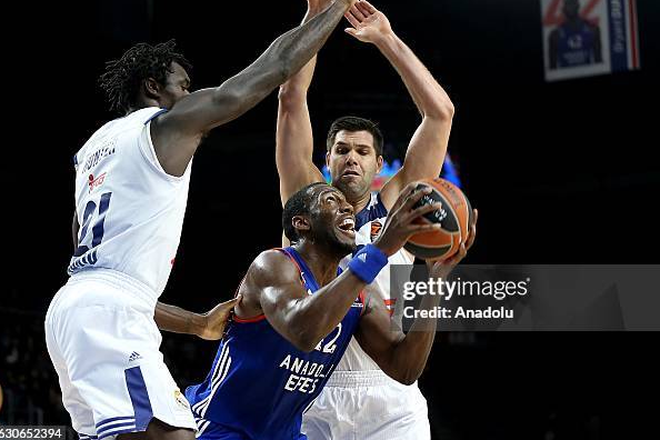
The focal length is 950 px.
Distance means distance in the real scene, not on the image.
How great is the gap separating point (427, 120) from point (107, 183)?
2.13 m

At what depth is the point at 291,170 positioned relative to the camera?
16.5 feet

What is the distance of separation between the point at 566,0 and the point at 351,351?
1083 cm

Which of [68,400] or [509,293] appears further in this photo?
[509,293]

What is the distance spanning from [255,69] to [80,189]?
831 millimetres

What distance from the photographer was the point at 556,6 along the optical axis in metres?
14.3

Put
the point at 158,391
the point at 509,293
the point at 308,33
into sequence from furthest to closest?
the point at 509,293, the point at 308,33, the point at 158,391

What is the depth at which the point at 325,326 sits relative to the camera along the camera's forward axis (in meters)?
3.38

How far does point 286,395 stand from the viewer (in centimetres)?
388

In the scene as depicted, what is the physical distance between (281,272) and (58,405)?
8191 millimetres

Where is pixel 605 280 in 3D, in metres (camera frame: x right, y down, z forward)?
(4.62, 1.02, 15.92)

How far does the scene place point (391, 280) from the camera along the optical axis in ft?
17.0

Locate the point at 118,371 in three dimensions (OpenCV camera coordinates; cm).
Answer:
(-74, 53, 330)

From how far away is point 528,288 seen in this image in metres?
15.7

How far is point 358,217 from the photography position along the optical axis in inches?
195

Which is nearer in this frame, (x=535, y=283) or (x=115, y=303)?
(x=115, y=303)

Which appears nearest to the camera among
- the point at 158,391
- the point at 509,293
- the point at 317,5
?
the point at 158,391

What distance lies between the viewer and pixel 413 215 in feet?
10.6

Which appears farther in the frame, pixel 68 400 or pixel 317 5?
pixel 317 5

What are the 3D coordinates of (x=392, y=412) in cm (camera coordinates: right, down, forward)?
(31, 94, 462)

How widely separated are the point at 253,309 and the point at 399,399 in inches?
44.6

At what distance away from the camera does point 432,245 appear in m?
3.46

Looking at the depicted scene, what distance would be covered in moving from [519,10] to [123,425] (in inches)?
608
